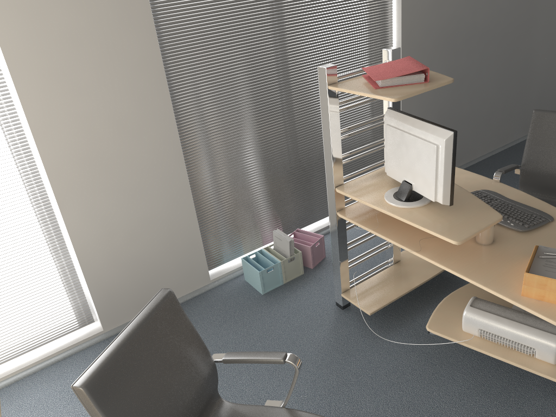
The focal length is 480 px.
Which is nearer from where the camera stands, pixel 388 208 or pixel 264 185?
pixel 388 208

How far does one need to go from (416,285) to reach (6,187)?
2.49 m

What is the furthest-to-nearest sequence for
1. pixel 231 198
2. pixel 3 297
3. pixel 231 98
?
pixel 231 198 → pixel 231 98 → pixel 3 297

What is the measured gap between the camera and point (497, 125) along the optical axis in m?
5.00

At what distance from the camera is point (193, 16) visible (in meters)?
2.91

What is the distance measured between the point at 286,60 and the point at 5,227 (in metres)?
2.08

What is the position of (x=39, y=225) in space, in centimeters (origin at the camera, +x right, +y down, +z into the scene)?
(-139, 10, 281)

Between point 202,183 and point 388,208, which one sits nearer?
point 388,208

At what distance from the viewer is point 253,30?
317cm

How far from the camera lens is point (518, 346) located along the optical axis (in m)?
2.28

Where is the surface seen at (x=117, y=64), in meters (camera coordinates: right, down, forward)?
(-0.90, -0.80, 2.69)

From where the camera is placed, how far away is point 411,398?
8.14ft

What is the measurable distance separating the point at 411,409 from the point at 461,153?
10.1 ft

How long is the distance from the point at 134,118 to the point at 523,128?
14.2 feet

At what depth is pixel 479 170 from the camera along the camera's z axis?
4790mm

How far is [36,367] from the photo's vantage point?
2.97 metres

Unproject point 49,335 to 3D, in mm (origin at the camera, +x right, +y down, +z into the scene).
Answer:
(-1447, 805, 3044)

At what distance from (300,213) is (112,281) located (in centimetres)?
156

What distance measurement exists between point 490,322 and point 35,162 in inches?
99.5

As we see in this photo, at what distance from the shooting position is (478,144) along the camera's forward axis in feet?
16.1

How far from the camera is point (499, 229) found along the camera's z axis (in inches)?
96.6

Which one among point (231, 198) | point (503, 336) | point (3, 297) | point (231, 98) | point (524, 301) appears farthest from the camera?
point (231, 198)

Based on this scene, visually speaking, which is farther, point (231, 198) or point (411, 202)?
point (231, 198)
